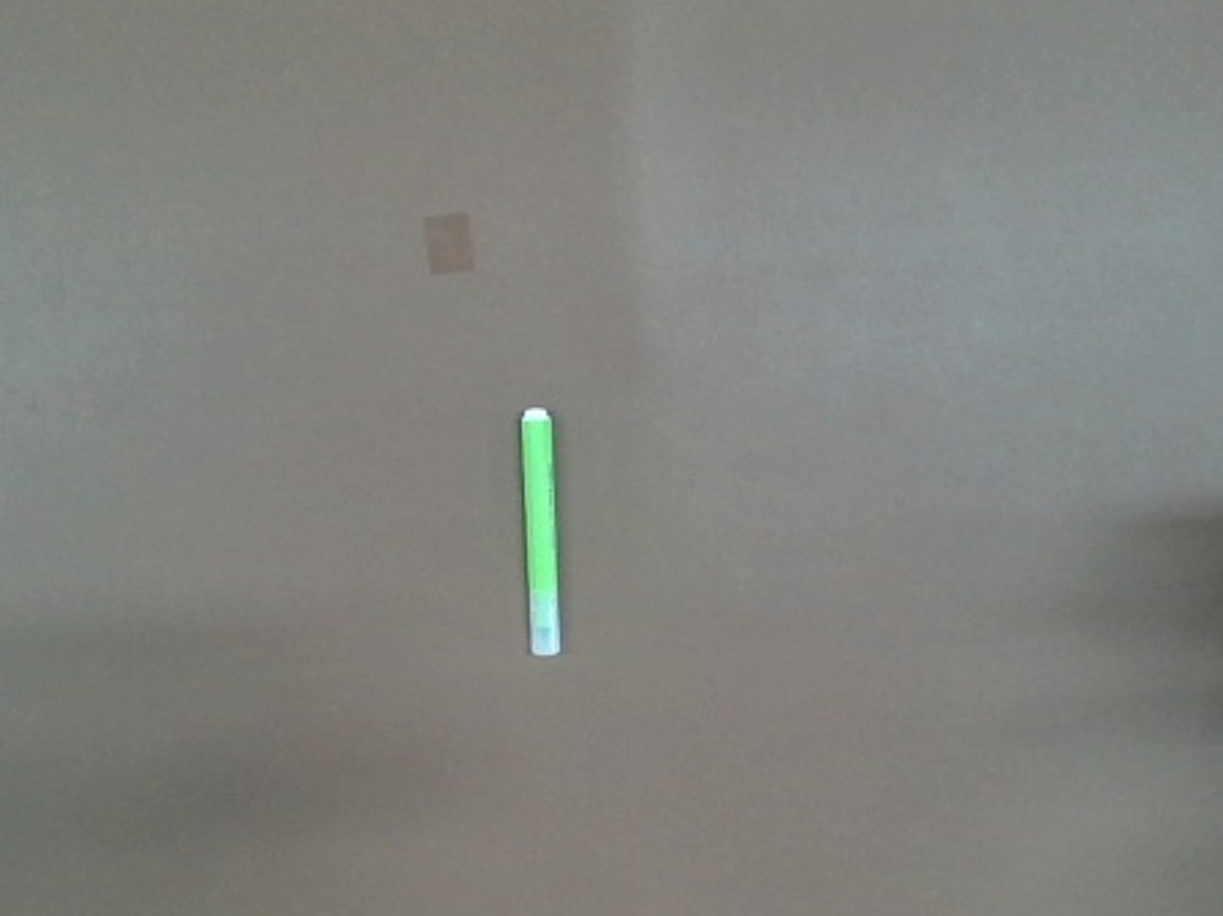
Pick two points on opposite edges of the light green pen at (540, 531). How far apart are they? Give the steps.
True span ≈ 13.4 cm
Edges: (536, 408), (545, 655)
Apparent span = √((545 - 536)² + (655 - 408)²) = 247 px
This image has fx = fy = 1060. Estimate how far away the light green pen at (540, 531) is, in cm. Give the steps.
Depth = focal length × true span / apparent span = 1060 × 13.4 / 247 = 57.5 cm
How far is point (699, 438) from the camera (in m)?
0.571
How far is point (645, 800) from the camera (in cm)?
59.4
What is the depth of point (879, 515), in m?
0.580
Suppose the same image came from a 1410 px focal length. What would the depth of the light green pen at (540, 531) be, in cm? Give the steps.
Depth = focal length × true span / apparent span = 1410 × 13.4 / 247 = 76.5 cm
